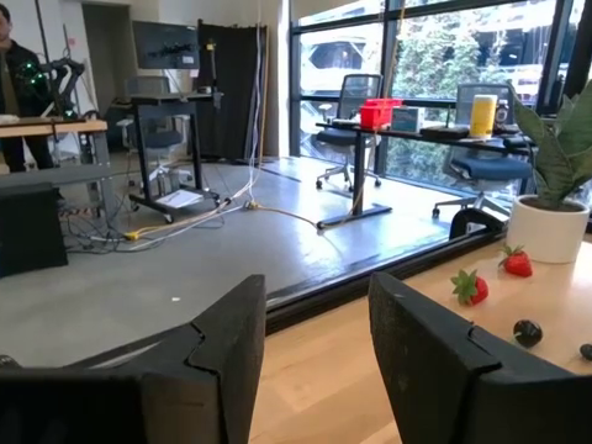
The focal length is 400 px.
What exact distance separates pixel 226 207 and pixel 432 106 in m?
2.07

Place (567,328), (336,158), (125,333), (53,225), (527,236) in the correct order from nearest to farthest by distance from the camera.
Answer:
(567,328)
(527,236)
(125,333)
(53,225)
(336,158)

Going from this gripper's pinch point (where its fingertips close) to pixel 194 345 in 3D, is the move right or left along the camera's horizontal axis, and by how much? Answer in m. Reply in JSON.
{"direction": "left", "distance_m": 0.024}

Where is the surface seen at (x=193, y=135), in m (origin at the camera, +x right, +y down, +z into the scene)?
(-0.882, -0.741, 3.383)

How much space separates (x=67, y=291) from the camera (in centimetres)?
210.4

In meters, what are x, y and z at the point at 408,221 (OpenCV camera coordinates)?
(0.874, -0.004, 3.136)

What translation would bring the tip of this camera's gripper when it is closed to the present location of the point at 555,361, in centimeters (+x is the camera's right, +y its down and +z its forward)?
(23.1, 10.8, 26.0)

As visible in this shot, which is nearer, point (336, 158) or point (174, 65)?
point (174, 65)

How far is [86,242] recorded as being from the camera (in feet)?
8.78

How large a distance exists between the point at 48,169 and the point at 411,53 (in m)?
3.15

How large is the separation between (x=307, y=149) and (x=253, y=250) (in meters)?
2.54

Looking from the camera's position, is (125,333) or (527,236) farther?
(125,333)

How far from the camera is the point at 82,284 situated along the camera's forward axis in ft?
7.19

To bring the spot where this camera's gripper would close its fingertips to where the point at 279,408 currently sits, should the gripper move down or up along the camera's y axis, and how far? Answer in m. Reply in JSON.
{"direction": "down", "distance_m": 0.128}

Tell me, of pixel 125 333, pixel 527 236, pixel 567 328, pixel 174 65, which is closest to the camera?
pixel 567 328

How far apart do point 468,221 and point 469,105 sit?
7.816 ft

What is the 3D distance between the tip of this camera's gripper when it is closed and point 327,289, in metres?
0.35

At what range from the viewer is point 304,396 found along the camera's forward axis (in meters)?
0.33

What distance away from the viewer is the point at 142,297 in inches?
80.85

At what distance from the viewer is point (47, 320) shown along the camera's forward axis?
185.7cm

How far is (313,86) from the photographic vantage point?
4.57 meters

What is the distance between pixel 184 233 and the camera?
2.88m

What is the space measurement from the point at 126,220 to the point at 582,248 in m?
3.06

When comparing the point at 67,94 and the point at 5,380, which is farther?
the point at 67,94

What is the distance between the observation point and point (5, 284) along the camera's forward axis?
2.17 metres

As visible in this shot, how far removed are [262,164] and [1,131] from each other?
9.557 feet

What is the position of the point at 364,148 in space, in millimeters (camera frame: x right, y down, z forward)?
(508, -548, 3010)
